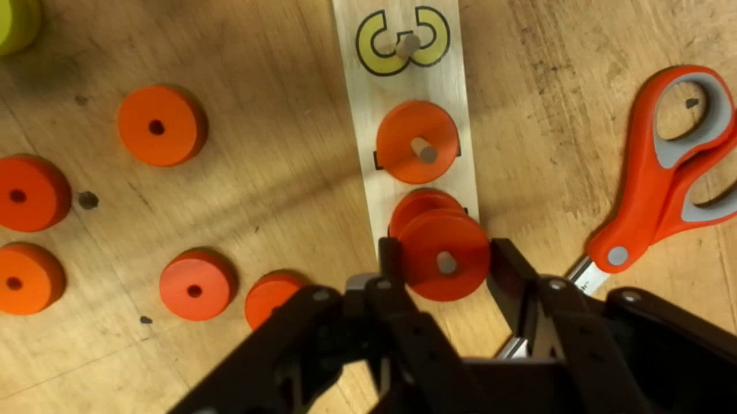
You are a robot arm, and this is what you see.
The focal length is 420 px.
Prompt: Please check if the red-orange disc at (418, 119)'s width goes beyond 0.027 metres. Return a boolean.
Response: true

